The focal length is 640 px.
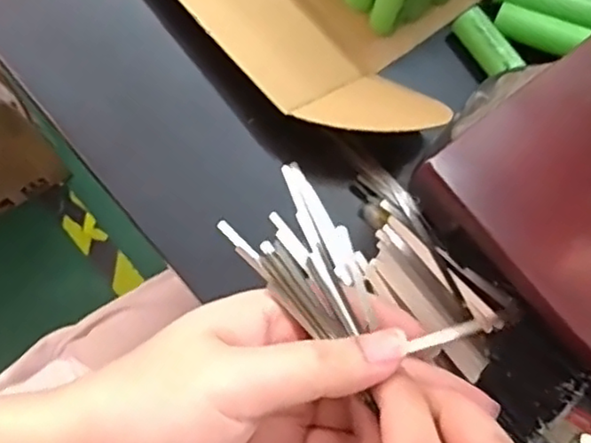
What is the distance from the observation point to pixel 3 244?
107.3 centimetres

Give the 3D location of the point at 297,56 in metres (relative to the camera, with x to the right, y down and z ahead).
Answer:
(0.001, -0.090, 0.351)

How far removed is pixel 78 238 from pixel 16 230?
0.340 ft

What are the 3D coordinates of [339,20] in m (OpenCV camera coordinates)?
(0.025, -0.115, 0.369)

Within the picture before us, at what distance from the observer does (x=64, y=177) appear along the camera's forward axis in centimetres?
107.3

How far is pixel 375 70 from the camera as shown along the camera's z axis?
35.8cm

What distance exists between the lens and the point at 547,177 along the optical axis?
0.256 meters

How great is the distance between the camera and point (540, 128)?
26.0 cm

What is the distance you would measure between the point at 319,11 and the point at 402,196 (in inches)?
4.80

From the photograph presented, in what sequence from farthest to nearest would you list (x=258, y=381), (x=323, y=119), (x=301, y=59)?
1. (x=301, y=59)
2. (x=323, y=119)
3. (x=258, y=381)

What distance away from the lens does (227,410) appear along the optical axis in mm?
216

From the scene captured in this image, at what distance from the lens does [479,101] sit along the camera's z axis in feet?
0.896

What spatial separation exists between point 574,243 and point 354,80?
5.99 inches

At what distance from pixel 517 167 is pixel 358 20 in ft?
0.512

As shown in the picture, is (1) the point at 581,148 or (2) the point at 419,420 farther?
(1) the point at 581,148

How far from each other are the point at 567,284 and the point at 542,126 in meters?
0.063

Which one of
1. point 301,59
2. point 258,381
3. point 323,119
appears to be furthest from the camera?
point 301,59

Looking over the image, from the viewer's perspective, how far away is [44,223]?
1.083m

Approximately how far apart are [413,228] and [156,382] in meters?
0.158

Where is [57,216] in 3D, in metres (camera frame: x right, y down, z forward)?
(-0.408, -0.009, 1.085)

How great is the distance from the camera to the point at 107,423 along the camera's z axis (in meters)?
0.215

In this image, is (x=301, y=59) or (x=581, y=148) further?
(x=301, y=59)

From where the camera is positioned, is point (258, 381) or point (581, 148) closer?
point (258, 381)
